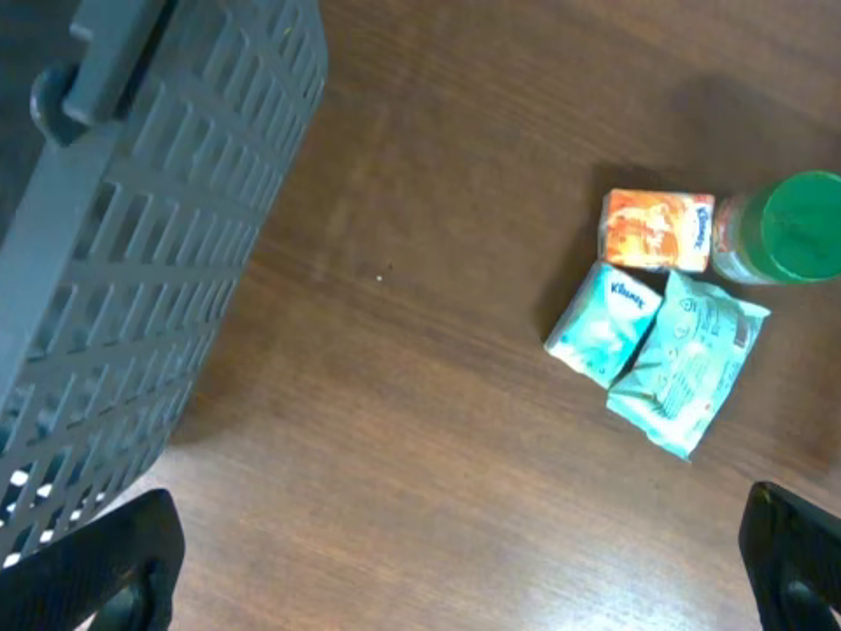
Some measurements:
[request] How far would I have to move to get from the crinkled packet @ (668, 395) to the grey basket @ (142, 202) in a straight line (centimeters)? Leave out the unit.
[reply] 32.5
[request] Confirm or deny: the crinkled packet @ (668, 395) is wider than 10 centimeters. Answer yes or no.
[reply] No.
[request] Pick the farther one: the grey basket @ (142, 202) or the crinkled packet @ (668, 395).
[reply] crinkled packet
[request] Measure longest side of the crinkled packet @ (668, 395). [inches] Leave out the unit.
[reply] 4.5
